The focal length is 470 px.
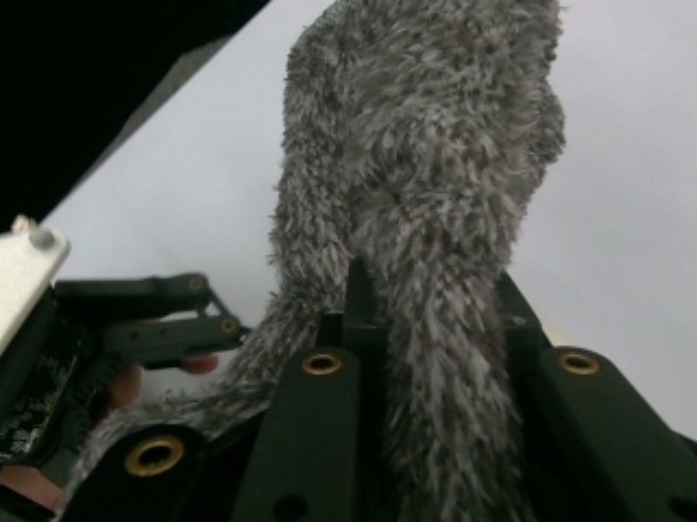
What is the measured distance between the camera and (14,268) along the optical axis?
4.97 inches

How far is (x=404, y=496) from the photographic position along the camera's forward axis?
71 mm

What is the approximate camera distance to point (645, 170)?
0.234 m

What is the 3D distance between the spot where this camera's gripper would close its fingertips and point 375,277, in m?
0.024

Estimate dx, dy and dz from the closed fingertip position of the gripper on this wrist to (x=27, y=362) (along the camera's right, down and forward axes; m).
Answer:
(-0.114, 0.022, 0.037)

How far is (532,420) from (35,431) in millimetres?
155

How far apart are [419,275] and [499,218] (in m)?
0.019

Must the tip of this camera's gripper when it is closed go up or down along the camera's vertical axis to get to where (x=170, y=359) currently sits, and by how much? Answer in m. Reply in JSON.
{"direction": "down", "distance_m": 0.030}

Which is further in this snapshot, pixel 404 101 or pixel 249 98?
pixel 249 98

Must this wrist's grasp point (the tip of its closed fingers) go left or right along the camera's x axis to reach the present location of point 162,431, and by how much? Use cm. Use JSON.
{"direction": "left", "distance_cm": 4.2}

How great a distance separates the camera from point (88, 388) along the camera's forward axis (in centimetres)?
17.3

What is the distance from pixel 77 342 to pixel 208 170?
191mm

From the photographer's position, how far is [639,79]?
0.827 ft

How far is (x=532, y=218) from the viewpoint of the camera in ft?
0.811

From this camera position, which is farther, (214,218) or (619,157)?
(214,218)

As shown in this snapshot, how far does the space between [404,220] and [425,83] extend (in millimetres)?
29

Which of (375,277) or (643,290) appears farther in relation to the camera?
(643,290)

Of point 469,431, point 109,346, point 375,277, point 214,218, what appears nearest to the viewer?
point 469,431

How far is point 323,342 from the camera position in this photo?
8.9cm

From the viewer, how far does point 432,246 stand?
0.272 feet

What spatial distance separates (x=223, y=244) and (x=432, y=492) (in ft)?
0.866

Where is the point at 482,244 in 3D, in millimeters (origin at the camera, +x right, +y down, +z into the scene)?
(24, -3, 83)

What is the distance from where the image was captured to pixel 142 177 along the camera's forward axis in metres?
0.358

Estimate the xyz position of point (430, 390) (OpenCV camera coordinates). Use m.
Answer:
(0.013, 0.020, 0.074)

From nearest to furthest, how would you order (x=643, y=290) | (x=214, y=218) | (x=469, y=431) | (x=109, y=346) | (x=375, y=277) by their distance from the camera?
1. (x=469, y=431)
2. (x=375, y=277)
3. (x=109, y=346)
4. (x=643, y=290)
5. (x=214, y=218)

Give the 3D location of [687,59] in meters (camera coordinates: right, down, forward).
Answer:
(0.187, -0.111, 0.246)
